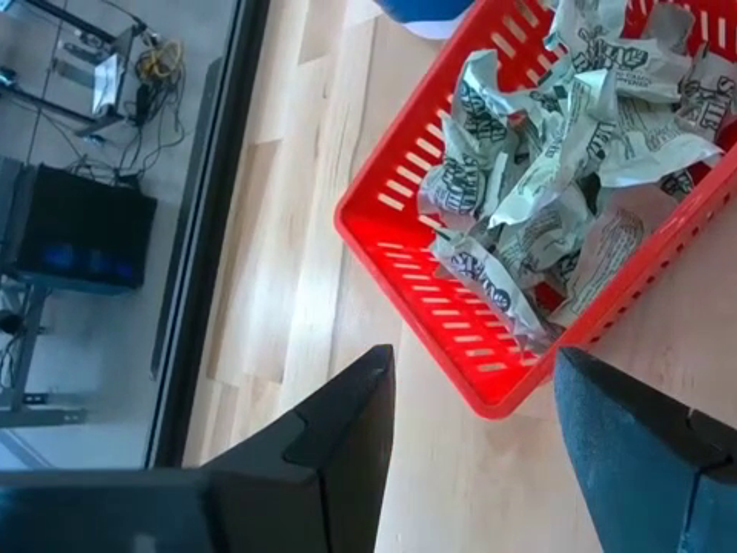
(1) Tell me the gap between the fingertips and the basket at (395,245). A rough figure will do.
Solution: ~11 centimeters
